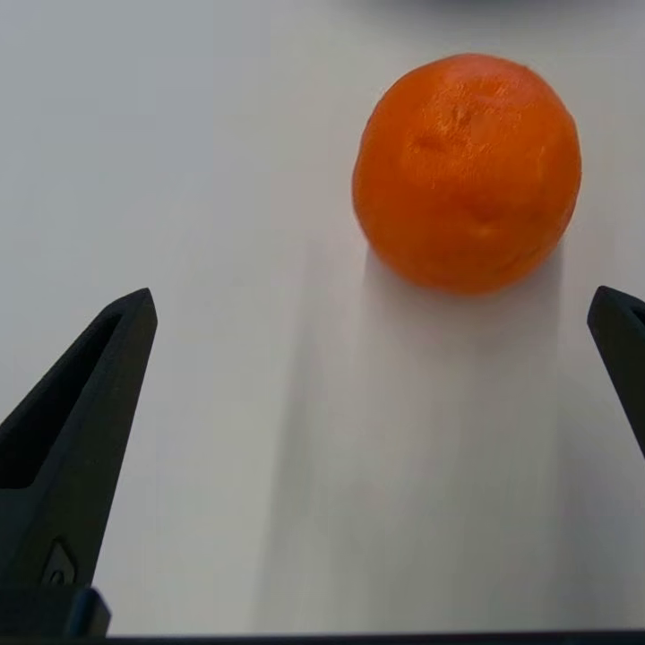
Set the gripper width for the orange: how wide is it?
approx. 6.7 centimeters
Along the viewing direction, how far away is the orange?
approx. 16.2 centimeters
